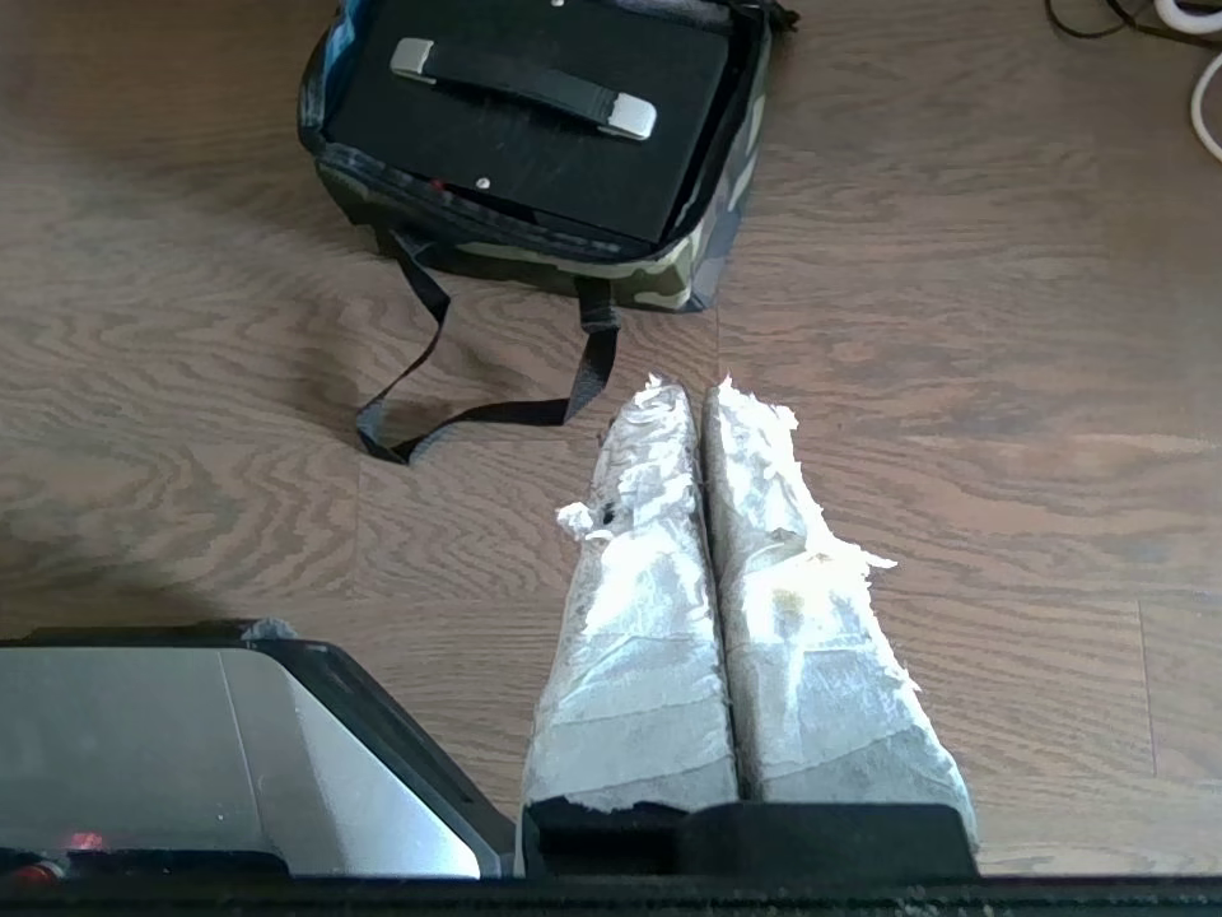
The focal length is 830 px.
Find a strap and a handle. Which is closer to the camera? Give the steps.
Strap: at (550, 412), depth ≈ 66.1 cm
Handle: at (425, 61), depth ≈ 57.0 cm
Compare the depths: 57.0 < 66.1
Closer: handle
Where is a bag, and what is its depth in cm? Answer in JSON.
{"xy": [453, 231], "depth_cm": 55.4}
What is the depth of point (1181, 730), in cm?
61.0
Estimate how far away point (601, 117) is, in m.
0.56
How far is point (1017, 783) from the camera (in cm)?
61.0
